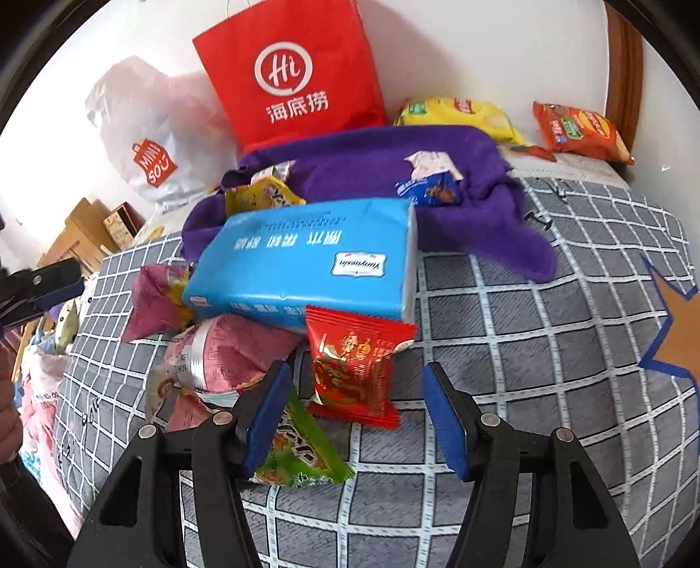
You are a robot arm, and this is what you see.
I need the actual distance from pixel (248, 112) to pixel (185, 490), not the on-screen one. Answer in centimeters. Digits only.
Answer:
45.8
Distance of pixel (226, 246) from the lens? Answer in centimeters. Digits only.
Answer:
17.5
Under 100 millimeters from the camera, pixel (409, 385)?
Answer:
No
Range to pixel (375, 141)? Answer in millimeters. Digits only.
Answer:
319
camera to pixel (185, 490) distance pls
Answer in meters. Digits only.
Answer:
0.125
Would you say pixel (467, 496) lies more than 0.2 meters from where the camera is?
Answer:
No
